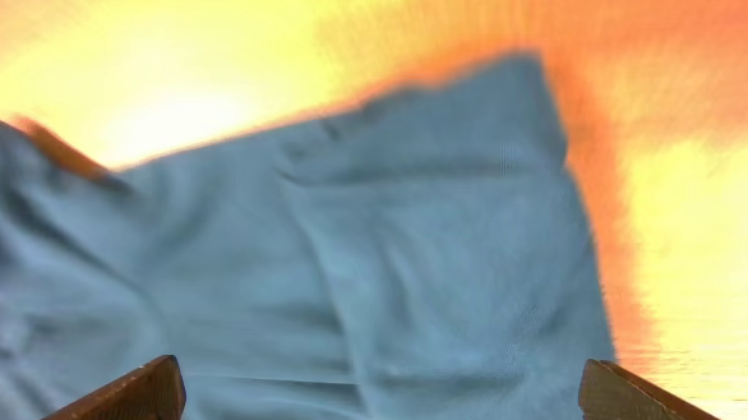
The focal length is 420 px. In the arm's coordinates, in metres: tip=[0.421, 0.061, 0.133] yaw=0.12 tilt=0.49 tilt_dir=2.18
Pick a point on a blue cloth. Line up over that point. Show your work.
Blue cloth: at (345, 254)
Where the gripper would land: (448, 297)
Gap right in the image ≈ -0.059 m
Gap up in the image ≈ 0.019 m
Image right, in the arm's axes = (cos(yaw), sin(yaw)) = (cos(0.12), sin(0.12)) = (0.993, 0.120)
Image up, in the arm's axes = (-sin(yaw), cos(yaw)) = (-0.120, 0.993)
Move = gap right * image right + gap up * image up = -0.059 * (0.993, 0.120) + 0.019 * (-0.120, 0.993) = (-0.061, 0.012) m
Target = tip + move = (0.421, 0.061) + (-0.061, 0.012) = (0.360, 0.073) m
Length of the move = sqrt((-0.061)^2 + 0.012^2) = 0.062 m
Lined up before moving (within 0.02 m)? 0.062 >= 0.02, so no
